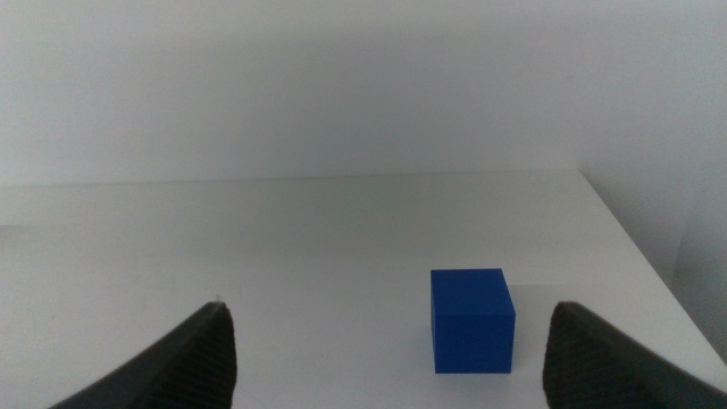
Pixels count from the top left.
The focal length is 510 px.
In this image, how far are the gripper's fingertips from the blue cube @ (x=471, y=320)? No need to be exact. 213 millimeters, roughly.
